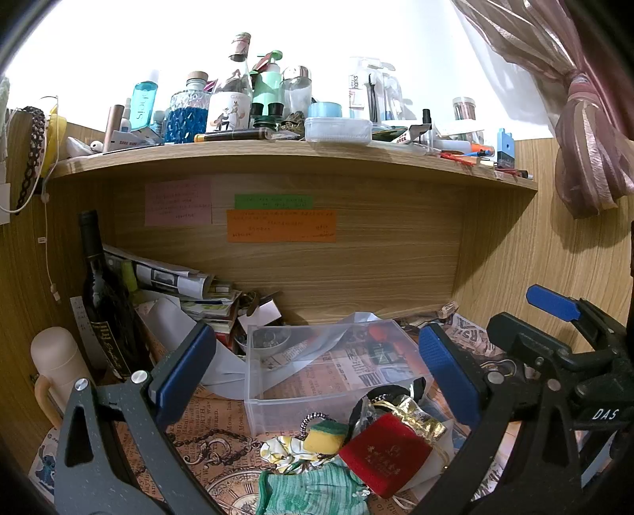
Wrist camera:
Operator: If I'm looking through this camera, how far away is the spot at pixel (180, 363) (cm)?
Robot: I'd estimate 7.3 centimetres.
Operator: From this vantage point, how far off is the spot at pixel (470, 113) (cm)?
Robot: It's 38.1 centimetres away.
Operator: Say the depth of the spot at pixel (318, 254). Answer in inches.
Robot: Approximately 18.9 inches.
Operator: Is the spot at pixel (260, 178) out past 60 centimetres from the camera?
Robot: No.
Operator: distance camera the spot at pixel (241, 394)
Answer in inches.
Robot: 12.1 inches.
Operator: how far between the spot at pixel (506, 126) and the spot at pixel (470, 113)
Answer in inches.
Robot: Best guess: 4.1 inches.
